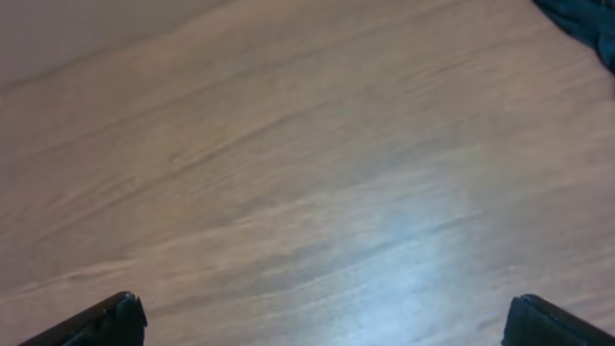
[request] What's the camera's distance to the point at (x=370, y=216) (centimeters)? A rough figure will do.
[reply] 41
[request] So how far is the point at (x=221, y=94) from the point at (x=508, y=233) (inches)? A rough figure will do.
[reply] 16
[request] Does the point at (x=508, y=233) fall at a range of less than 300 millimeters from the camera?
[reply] No
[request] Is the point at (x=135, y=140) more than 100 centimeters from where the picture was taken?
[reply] No
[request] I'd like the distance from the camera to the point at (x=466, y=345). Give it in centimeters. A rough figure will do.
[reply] 33
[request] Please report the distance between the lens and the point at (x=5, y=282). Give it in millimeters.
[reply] 513
